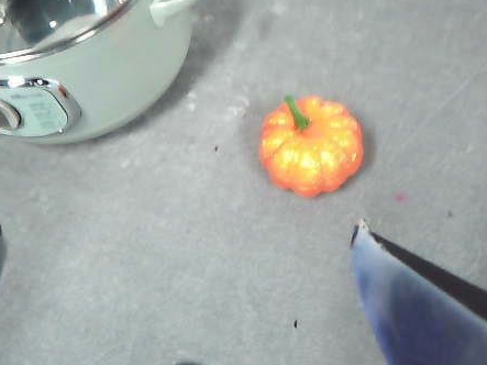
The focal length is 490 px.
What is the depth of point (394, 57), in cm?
47.2
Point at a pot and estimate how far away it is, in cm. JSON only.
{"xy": [45, 3], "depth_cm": 54.6}
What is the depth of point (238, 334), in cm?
36.7
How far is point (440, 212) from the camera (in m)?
0.390
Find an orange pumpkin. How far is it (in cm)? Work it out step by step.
Position in the image: (311, 150)
Edges: (259, 146), (362, 146)
Apparent size = 362 − 259 = 103 px
Real size ≈ 7.8 cm
Depth = focal length × real size ÷ apparent size = 490 × 7.8 ÷ 103 = 37.1 cm
